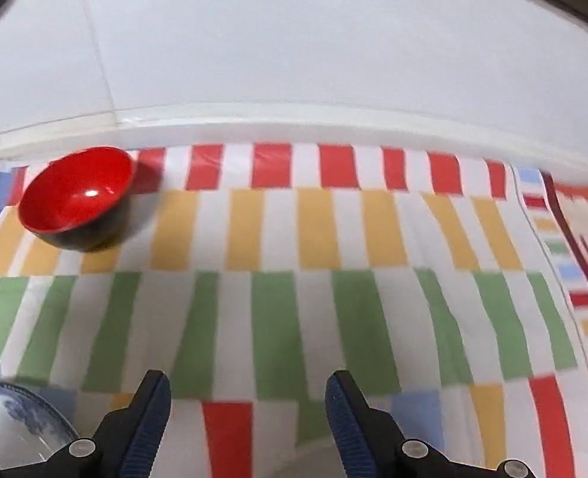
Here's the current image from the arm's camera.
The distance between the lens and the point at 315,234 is 34.4cm.
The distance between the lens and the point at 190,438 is 21.3cm.
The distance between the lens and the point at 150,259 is 31.4cm.
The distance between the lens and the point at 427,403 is 23.9cm.
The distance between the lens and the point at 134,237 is 33.0cm.
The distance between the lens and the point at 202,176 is 39.0cm.
